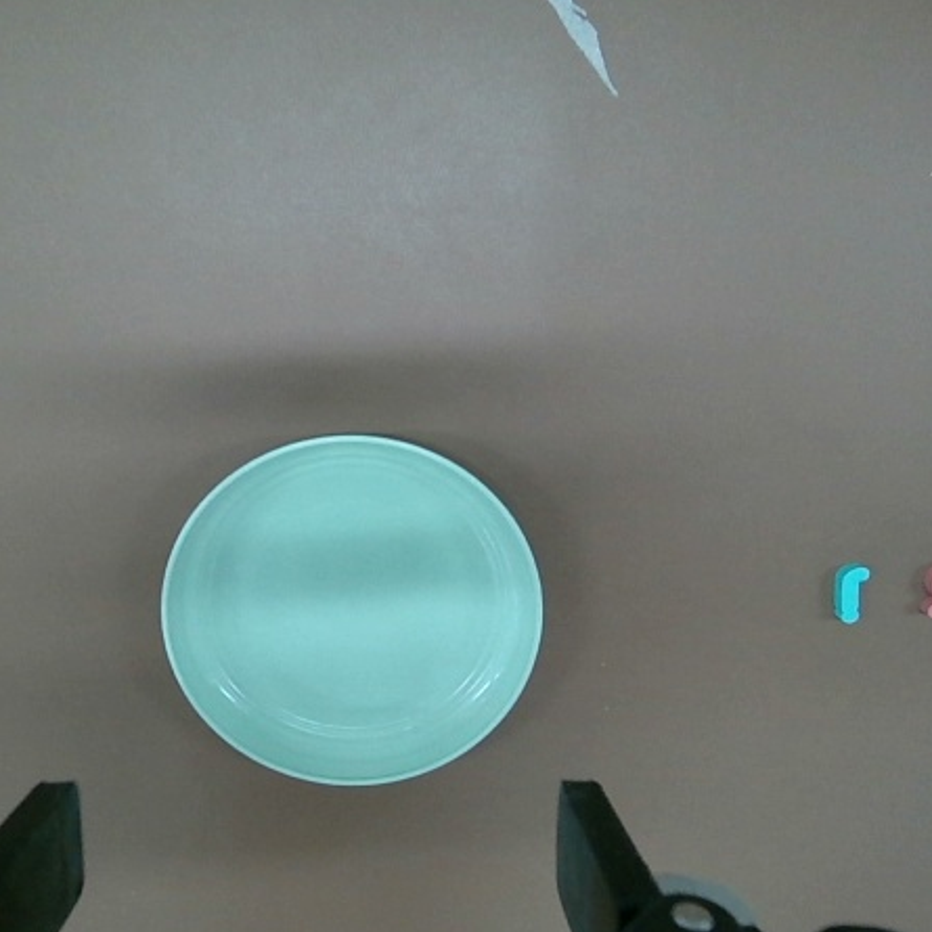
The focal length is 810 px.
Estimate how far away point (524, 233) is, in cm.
39.6
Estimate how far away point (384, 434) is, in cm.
42.3
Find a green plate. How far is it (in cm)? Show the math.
Location: (354, 600)
Edges: (162, 610), (541, 610)
Apparent size = 541 − 162 = 379 px
Actual size ≈ 19.7 cm
Depth = focal length × actual size / apparent size = 810 × 19.7 / 379 = 42.1 cm
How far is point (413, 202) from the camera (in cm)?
39.2
